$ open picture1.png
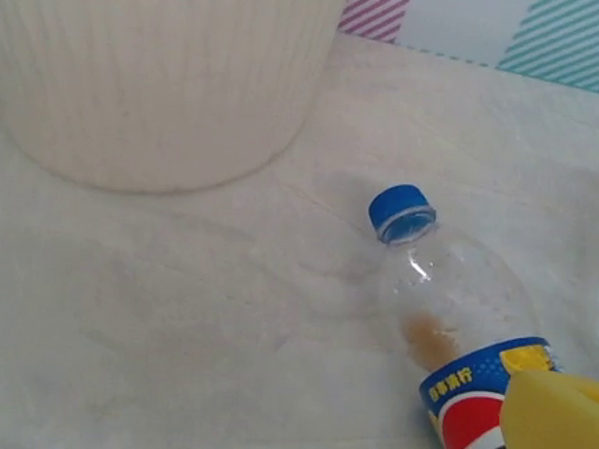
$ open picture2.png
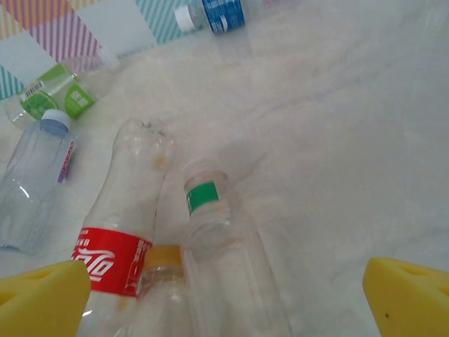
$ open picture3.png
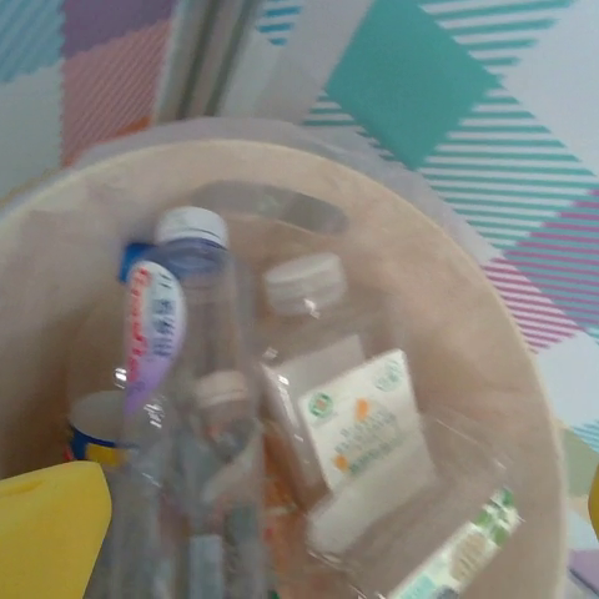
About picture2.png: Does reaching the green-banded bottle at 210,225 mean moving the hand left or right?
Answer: Left.
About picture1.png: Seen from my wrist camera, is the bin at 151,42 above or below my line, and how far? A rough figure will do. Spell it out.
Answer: Up: three centimetres.
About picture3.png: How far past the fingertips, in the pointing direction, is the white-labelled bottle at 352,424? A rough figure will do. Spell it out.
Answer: Twelve centimetres.
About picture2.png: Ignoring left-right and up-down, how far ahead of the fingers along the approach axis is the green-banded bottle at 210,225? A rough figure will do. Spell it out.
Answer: Ten centimetres.
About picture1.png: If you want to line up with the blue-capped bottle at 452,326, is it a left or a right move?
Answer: Right.
